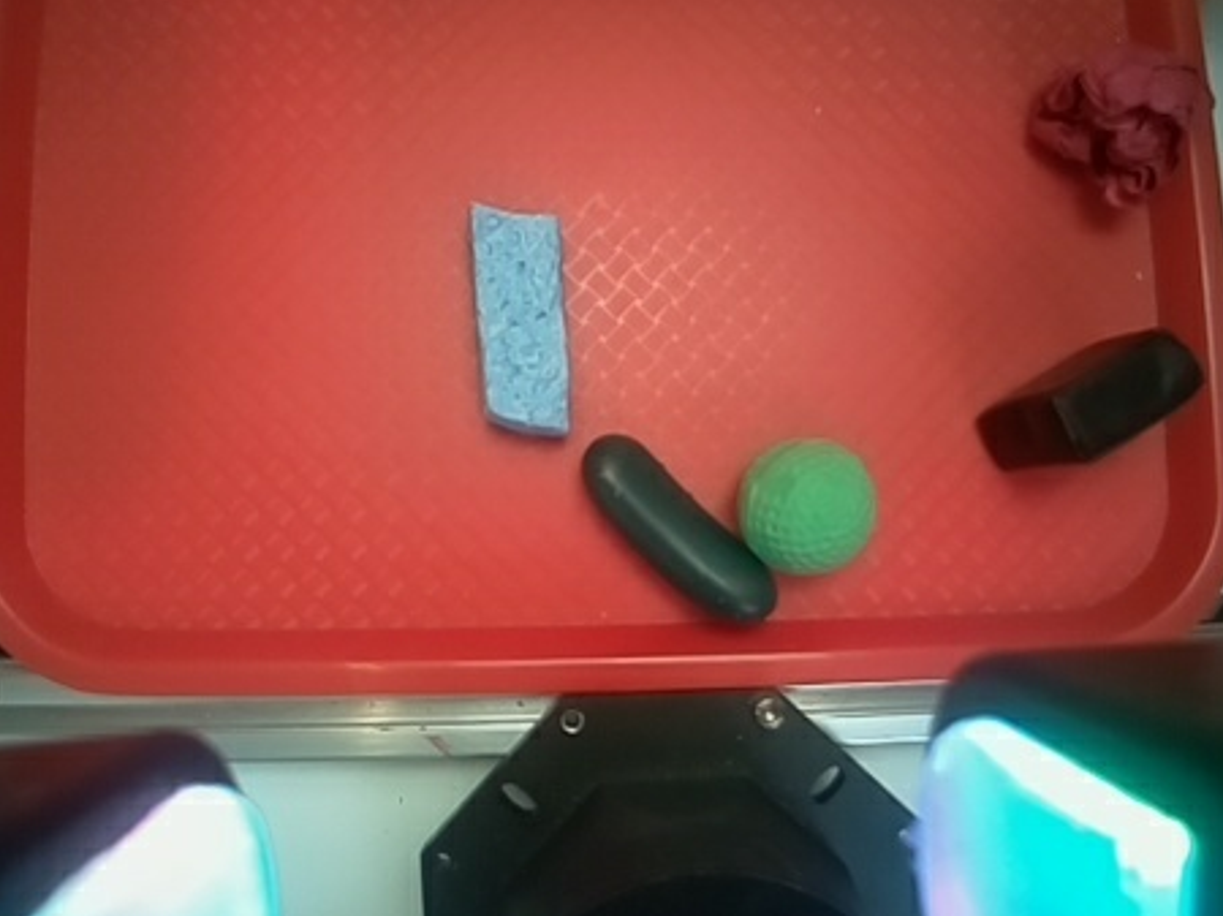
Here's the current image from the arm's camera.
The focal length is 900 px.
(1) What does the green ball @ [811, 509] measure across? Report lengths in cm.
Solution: That'd be about 4.0 centimetres.
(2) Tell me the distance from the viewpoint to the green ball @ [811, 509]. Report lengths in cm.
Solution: Its depth is about 25.8 centimetres.
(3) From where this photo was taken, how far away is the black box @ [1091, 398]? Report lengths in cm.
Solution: Roughly 25.4 centimetres.
